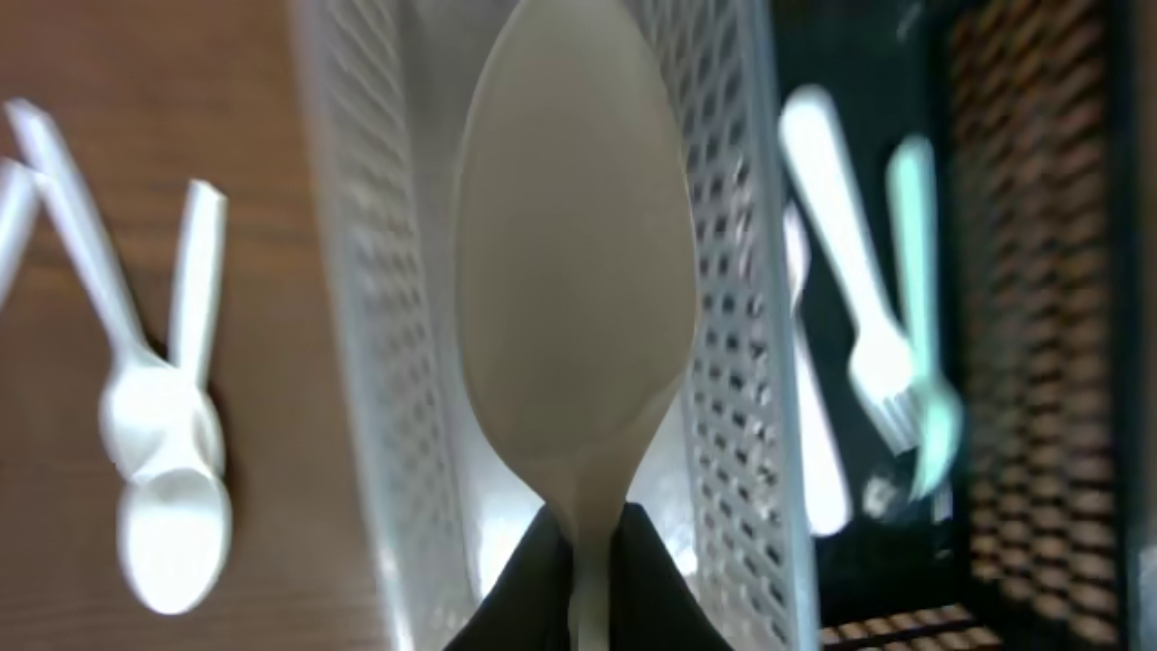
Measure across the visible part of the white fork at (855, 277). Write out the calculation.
True span ≈ 16.6 cm
Edges: (800, 88), (905, 449)
Span in the image = √((905 - 800)² + (449 - 88)²) = 376 px
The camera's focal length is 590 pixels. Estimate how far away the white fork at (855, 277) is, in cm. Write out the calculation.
Depth = focal length · true span / span in the image = 590 · 16.6 / 376 = 26.0 cm
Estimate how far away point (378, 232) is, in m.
0.18
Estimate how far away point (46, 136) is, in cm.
22.4
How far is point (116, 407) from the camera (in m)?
0.23
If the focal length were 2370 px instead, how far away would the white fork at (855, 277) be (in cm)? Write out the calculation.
Depth = focal length · true span / span in the image = 2370 · 16.6 / 376 = 104.6 cm
